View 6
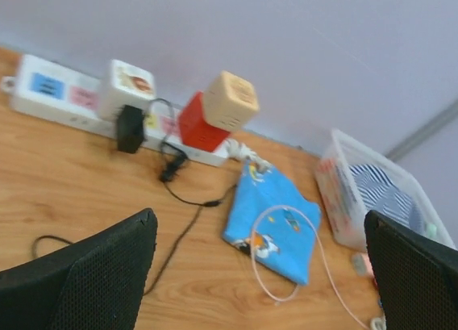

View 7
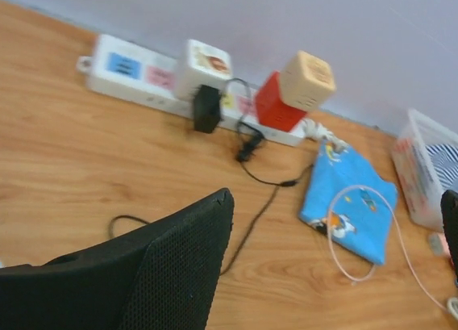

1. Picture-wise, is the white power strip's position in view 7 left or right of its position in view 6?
Right.
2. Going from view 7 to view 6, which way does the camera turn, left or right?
Right.
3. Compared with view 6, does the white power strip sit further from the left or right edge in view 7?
Left.
